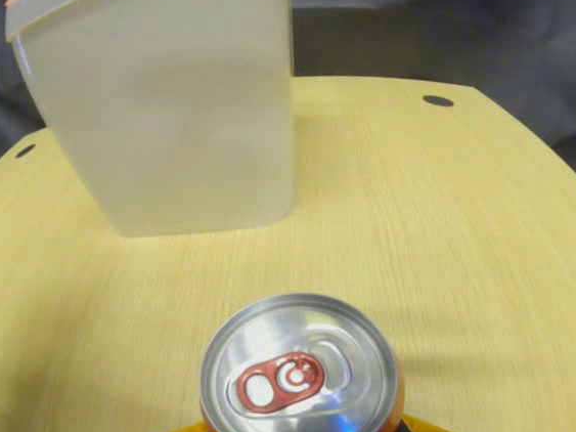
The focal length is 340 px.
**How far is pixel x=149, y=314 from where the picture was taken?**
21.0 cm.

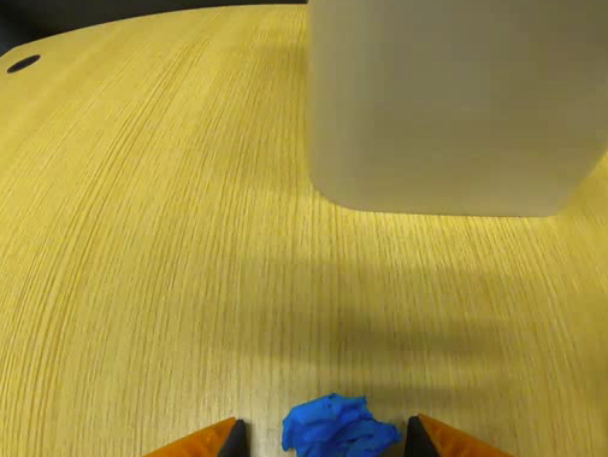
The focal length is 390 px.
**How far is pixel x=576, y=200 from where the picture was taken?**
20.6 cm.

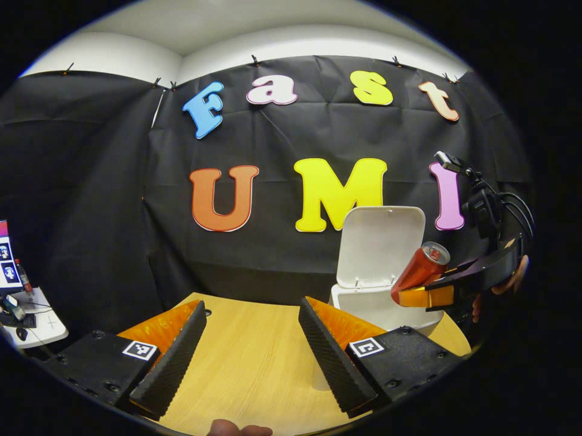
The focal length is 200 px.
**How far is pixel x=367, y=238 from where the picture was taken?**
34.1 cm.

